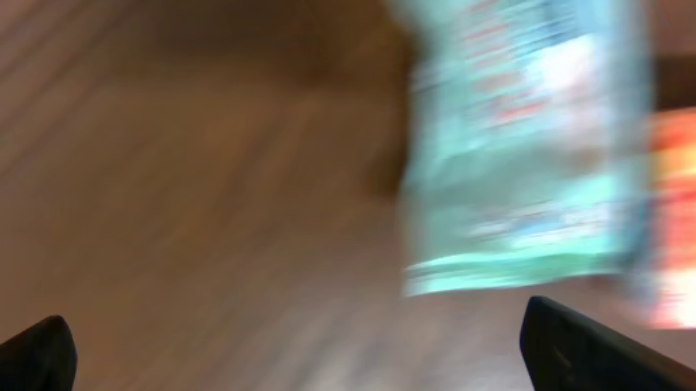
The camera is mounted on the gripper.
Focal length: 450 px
Query: Stitching this image onto the left end of a panorama, would the snack bag seen at (689, 130) sit nearer the stitch line than the far edge?
Result: yes
Query: If the camera pans steadily, which direction, left or right, keeps the snack bag seen at (689, 130) in view the longest?
Result: right
Query: Which of left or right would make the claim 'the teal packet seen at (577, 103) isn't on the gripper's ___' the truth, judging by the camera view?
Result: left
